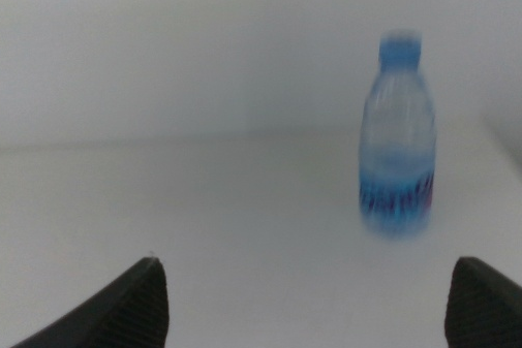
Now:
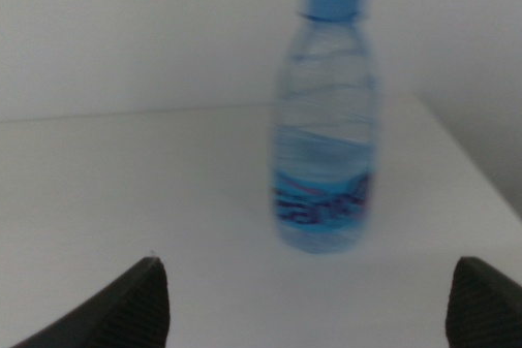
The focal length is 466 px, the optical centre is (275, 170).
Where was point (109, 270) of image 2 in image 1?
[238, 241]
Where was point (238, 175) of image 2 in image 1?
[327, 181]
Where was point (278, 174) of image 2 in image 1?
[359, 175]
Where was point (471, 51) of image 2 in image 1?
out of view
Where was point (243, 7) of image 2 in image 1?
[331, 52]
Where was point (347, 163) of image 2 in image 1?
[410, 167]
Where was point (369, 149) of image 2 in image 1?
[427, 157]
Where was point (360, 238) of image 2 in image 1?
[422, 226]
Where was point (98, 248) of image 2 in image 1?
[229, 228]
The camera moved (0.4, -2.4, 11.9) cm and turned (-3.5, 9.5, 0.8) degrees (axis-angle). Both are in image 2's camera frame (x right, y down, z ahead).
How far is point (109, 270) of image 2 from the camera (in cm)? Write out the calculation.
In image 1: (238, 241)
Lens distortion: small
Corrected for the turn = (238, 241) rotated by (3.5, -9.5, -0.8) degrees = (160, 215)
Shift in y = 215 - 270 = -55 px
Pixels from centre = 215 - 170 = 45 px
Depth = (focal length * move down - pixels from centre * move ahead) / shift = (466 * (-2.4) - 45 * 11.9) / (-55) = (-1118.4 - 535.5) / (-55) = -1653.9 / (-55) = 30.1 cm
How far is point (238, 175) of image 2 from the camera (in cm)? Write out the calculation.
In image 1: (327, 181)
Lens distortion: small
Corrected for the turn = (327, 181) rotated by (3.5, -9.5, -0.8) degrees = (249, 152)
Shift in y = 152 - 175 = -23 px
Pixels from centre = 152 - 170 = -18 px
Depth = (focal length * move down - pixels from centre * move ahead) / shift = (466 * (-2.4) - (-18) * 11.9) / (-23) = (-1118.4 - (-214.2)) / (-23) = -904.2 / (-23) = 39.3 cm
